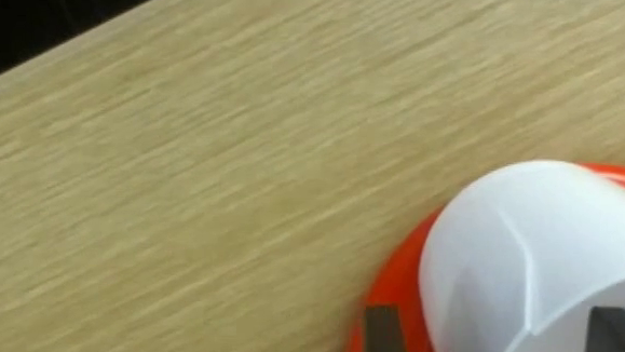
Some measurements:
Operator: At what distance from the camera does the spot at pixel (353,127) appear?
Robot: ~24.1 centimeters
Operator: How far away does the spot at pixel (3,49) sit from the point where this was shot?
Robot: ~102.8 centimeters
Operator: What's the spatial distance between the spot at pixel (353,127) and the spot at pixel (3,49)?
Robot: ~89.1 centimeters
